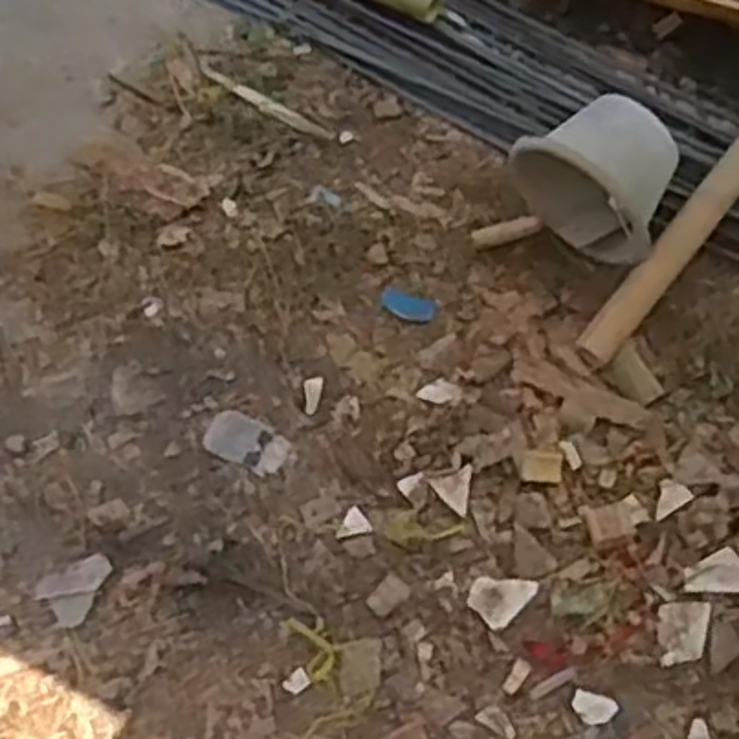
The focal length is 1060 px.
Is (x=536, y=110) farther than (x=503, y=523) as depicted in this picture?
Yes

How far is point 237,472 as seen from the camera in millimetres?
1652

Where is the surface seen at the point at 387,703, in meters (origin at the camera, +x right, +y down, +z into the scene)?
(0.028, 0.470, 1.477)

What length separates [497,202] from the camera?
6.109 ft

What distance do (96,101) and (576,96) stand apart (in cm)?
87.1

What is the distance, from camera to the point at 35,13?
83.78 inches

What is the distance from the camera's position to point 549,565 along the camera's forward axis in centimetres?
153.9

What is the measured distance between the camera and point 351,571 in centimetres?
157.1

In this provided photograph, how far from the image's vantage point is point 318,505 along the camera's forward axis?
5.311 feet

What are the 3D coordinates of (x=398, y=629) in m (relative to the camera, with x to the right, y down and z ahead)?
(0.045, 0.377, 1.519)

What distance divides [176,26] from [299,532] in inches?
40.81

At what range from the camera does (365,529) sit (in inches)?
62.94

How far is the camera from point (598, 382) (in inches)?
66.24

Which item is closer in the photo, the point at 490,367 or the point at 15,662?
the point at 15,662

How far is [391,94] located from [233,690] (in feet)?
3.618

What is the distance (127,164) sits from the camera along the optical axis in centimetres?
191.7

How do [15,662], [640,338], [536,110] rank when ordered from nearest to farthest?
[15,662], [640,338], [536,110]

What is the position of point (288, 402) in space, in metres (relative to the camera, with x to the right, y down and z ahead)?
(-0.124, 0.054, 1.701)

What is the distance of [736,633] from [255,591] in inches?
27.63

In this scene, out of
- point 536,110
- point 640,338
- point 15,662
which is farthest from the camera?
point 536,110

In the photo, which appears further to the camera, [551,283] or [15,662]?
[551,283]

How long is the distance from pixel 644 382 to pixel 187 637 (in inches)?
31.75

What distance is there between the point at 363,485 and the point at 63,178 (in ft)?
2.559
